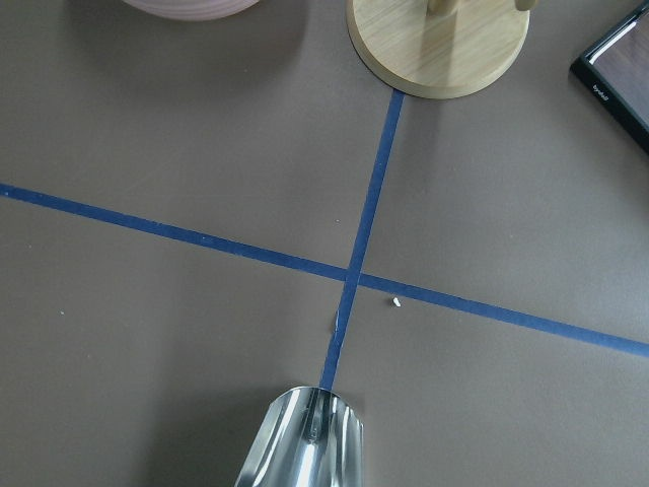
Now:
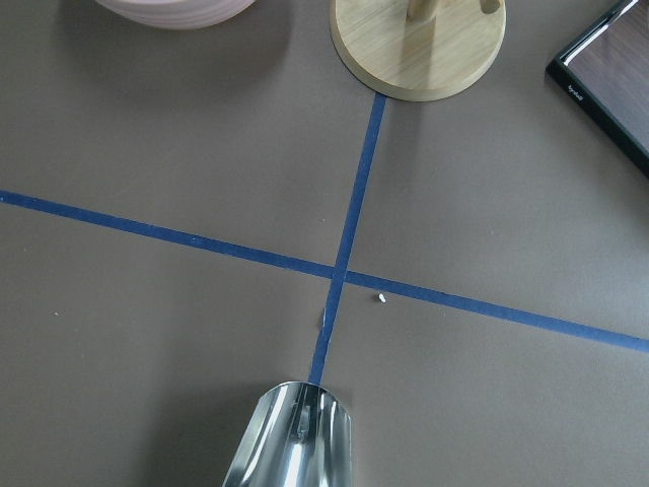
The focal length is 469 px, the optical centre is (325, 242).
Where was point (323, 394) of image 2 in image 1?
[336, 398]
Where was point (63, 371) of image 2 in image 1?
[69, 372]
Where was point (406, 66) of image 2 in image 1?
[425, 62]
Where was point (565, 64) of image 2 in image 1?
[590, 62]
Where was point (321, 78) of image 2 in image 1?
[337, 73]
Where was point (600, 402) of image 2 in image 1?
[619, 412]
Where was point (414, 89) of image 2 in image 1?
[433, 86]
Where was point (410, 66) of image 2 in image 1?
[429, 62]
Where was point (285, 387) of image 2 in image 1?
[296, 391]
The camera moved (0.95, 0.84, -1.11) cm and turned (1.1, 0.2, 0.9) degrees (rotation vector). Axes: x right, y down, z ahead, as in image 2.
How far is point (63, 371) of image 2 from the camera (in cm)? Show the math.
Same point in image 1: (69, 372)
Lens distortion: small
Without the rotation = (69, 372) rotated by (-1.1, -0.2, -0.9) degrees = (68, 386)
Parallax in y = 386 - 371 = 15 px
Pixels from centre = 386 - 242 = 144 px
Depth = (focal length × move down - pixels from centre × move ahead) / parallax = (469 × 0.84 - 144 × (-1.11)) / 15 = (393.96 - (-159.84)) / 15 = 553.8 / 15 = 36.9 cm
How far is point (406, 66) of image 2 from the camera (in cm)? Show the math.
Same point in image 1: (425, 62)
Lens distortion: small
Without the rotation = (425, 62) rotated by (-1.1, -0.2, -0.9) degrees = (420, 71)
Parallax in x = 420 - 406 = 14 px
Pixels from centre = 420 - 325 = 95 px
Depth = (focal length × move right - pixels from centre × move ahead) / parallax = (469 × 0.95 - 95 × (-1.11)) / 14 = (445.55 - (-105.45)) / 14 = 551 / 14 = 39.4 cm
